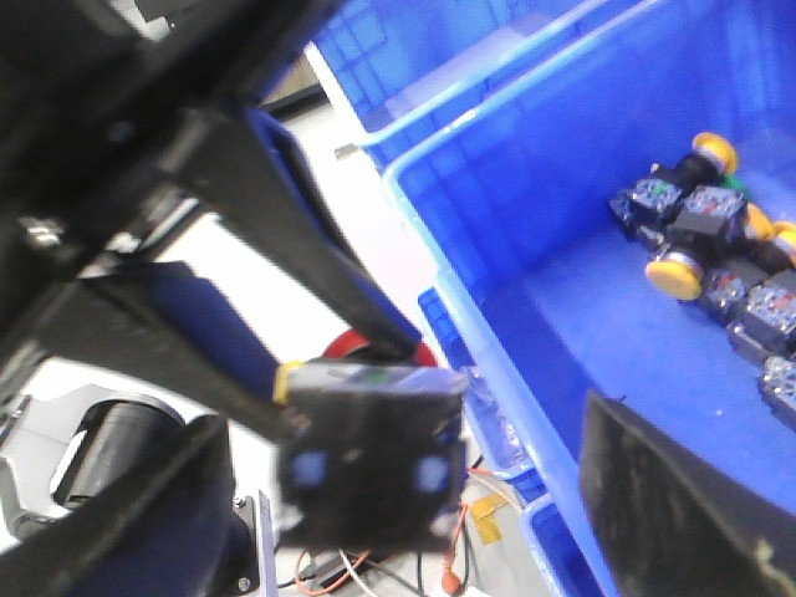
What's the horizontal offset of the supply crate near (556, 314) from the tool tip in this view, in cm? No need to be exact. right 13
How far ahead of your fingertips is the supply crate near (556, 314), counting only the way the gripper faces, in cm? No need to be exact. Leave out the unit. 36
